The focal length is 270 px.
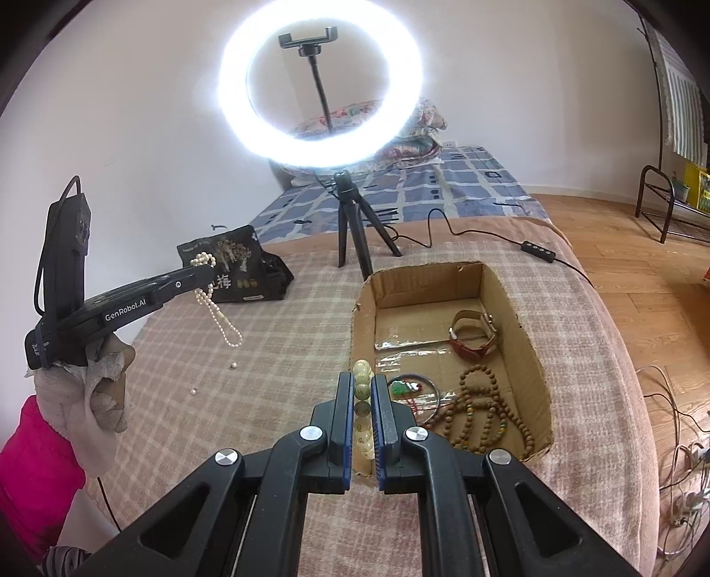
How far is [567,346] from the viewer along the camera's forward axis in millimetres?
267

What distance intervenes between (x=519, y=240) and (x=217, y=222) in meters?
0.910

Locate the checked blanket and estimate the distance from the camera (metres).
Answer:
[275, 355], 0.387 metres

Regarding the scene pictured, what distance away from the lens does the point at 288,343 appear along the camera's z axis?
39.9 cm

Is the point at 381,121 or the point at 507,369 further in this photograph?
the point at 381,121

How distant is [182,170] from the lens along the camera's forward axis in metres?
0.650

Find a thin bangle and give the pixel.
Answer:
(415, 393)

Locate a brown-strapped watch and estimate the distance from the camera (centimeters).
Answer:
[473,337], 31.6 centimeters

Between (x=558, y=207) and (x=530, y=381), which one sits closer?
(x=530, y=381)

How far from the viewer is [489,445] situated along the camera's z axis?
0.693 feet

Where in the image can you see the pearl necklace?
(222, 323)

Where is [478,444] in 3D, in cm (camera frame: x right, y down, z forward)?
(11.4, 12.9, 21.6)

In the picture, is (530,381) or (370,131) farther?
(370,131)

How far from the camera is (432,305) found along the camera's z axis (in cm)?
37.8

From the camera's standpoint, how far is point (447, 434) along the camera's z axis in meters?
0.233

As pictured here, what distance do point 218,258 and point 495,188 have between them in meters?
0.803

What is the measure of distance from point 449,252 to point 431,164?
0.758m

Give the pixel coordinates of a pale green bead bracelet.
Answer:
(362, 377)

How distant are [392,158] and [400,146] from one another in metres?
0.066

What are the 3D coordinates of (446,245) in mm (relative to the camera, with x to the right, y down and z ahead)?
(171, -121, 497)

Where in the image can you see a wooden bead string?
(482,409)

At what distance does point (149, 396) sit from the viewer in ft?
1.227

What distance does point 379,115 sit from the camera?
0.286 metres
